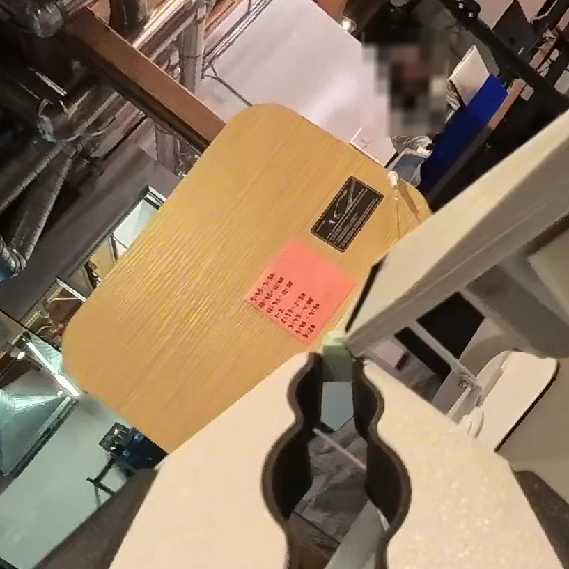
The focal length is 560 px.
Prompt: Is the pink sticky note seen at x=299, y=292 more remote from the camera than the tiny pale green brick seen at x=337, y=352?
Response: yes

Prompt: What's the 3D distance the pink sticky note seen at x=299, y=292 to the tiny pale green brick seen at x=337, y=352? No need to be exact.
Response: 41 cm

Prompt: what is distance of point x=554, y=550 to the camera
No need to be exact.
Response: 7 cm

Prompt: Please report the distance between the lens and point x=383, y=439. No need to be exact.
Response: 10 cm

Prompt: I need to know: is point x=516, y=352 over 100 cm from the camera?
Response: no

